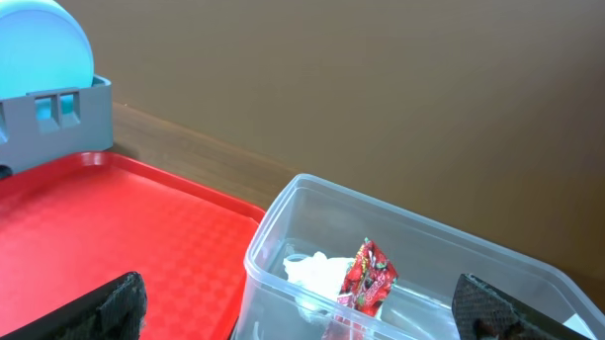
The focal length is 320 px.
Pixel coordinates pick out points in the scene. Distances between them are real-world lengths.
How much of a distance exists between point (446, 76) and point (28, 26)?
0.568 metres

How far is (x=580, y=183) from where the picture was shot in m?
0.532

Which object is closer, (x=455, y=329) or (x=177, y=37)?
(x=455, y=329)

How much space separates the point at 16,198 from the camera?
1.122 feet

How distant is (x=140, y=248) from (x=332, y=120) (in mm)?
379

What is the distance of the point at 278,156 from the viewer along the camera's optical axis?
0.635 meters

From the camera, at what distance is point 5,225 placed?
0.307 meters

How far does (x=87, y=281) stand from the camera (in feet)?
0.918

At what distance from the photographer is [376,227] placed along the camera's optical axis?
36.8cm

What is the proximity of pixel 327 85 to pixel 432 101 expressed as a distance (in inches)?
7.02

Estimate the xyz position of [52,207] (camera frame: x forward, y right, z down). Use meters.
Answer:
(0.348, -0.275, 0.041)

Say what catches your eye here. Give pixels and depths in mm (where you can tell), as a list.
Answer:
- tub [274, 242]
- napkin [312, 269]: 327 mm
- wrapper [367, 282]: 318 mm

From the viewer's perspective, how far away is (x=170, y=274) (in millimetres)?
314

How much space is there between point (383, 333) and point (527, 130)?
47.8 cm

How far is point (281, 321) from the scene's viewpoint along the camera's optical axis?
229 mm

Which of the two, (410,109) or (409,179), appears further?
(409,179)

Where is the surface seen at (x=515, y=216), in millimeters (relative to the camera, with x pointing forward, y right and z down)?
(577, 384, 85)
